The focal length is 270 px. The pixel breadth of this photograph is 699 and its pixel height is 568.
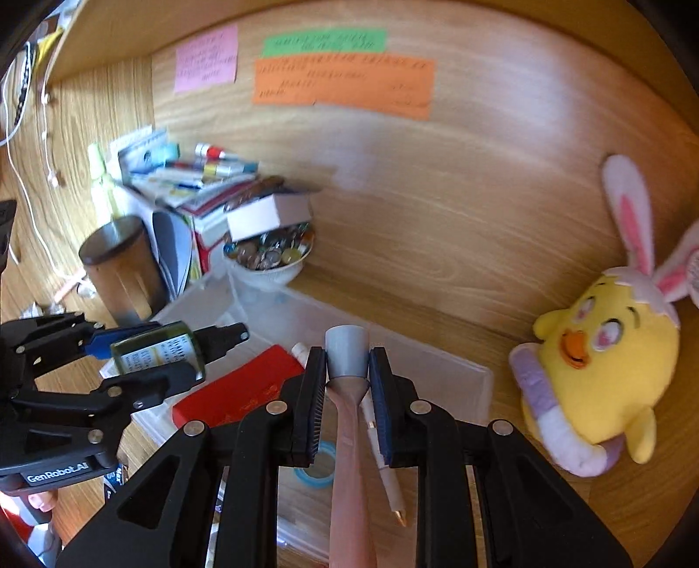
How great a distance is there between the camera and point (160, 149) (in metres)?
0.325

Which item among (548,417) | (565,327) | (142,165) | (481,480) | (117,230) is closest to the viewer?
(481,480)

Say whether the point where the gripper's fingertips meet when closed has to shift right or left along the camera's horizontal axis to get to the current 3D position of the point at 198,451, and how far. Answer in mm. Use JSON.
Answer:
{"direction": "left", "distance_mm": 41}

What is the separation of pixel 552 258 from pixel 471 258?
0.095 meters

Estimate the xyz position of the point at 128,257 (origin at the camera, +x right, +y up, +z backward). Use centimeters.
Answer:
(-22.3, 3.4, -21.1)

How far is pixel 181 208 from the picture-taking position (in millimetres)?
241

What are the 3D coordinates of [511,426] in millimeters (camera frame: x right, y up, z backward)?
(51, -41, -63)

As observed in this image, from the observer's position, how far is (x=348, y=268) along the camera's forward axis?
0.351 m

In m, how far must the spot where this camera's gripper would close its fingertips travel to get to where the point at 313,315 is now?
0.103

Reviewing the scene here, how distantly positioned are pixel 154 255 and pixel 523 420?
1.467 ft

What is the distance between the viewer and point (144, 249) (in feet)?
0.774

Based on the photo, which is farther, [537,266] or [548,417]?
[537,266]

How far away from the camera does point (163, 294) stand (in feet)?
0.930

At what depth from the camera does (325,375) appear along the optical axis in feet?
0.357

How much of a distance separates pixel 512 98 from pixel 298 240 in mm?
271

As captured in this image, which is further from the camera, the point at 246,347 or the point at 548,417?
the point at 246,347

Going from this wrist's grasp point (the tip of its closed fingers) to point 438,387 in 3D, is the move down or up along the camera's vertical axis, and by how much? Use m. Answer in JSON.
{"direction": "down", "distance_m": 0.047}

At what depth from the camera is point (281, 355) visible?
0.254 metres

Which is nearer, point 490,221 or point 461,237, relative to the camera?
point 490,221

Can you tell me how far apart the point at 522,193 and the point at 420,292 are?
17.1 centimetres

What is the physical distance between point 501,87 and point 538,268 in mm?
188

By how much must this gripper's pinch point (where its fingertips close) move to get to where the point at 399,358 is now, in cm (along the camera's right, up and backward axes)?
(4.3, -1.9, -8.2)

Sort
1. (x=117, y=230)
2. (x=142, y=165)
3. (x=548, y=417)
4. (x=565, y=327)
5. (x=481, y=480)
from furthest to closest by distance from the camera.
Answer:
1. (x=142, y=165)
2. (x=117, y=230)
3. (x=565, y=327)
4. (x=548, y=417)
5. (x=481, y=480)

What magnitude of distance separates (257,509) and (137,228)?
0.293 m

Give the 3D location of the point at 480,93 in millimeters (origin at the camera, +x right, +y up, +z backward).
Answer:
(119, 172, -167)

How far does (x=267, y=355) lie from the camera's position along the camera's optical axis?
0.826 ft

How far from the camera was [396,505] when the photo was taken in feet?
0.503
